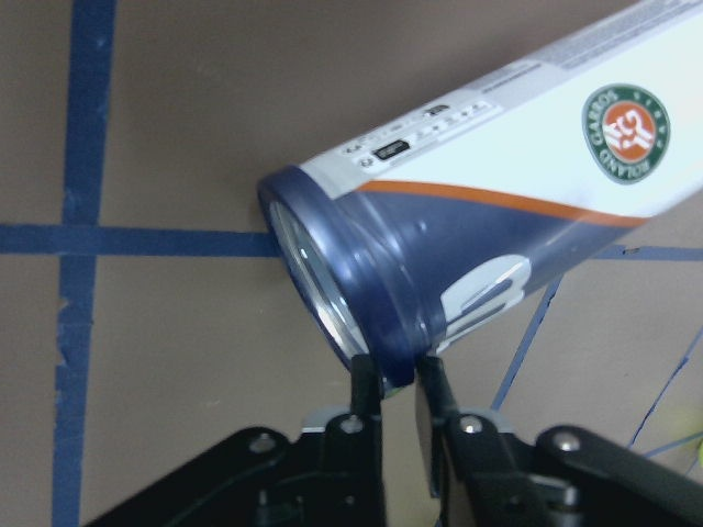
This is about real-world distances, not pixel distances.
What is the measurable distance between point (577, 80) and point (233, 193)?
11.2 centimetres

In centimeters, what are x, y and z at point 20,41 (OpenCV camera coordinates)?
(-8.2, -5.4, 12.4)

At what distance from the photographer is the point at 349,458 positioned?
98 mm

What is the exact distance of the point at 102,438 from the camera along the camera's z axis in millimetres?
192

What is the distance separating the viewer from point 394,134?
147 millimetres

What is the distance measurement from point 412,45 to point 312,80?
0.039 meters

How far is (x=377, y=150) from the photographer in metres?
0.144

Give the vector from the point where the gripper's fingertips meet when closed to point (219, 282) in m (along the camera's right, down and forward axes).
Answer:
(-0.062, -0.031, 0.025)

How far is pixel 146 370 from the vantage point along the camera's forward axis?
18.7cm

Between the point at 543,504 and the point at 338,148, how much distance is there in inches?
4.08

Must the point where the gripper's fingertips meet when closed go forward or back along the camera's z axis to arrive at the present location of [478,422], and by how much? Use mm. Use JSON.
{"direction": "back", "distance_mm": 47}

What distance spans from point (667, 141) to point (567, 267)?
4.8cm

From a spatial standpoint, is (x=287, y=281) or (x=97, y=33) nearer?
(x=97, y=33)

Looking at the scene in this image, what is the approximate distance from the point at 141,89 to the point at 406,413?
0.211m

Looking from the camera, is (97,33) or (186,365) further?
(186,365)

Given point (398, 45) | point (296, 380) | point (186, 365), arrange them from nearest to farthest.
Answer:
point (398, 45), point (186, 365), point (296, 380)

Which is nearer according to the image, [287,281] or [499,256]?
[499,256]

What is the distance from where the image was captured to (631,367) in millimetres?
407

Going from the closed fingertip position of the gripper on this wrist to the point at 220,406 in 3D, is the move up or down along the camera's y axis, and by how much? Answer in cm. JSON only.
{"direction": "down", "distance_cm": 2.1}

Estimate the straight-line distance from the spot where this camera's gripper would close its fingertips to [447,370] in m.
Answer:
0.129

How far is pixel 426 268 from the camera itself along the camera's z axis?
13.8 centimetres

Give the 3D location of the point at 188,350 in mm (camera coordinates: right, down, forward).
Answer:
(-64, 33, 191)

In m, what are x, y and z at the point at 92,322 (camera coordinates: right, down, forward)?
(-0.087, 0.020, 0.167)

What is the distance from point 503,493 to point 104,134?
133 millimetres

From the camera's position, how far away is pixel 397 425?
283 mm

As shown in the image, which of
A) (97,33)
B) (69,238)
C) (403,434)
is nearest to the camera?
(97,33)

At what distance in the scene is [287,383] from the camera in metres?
0.225
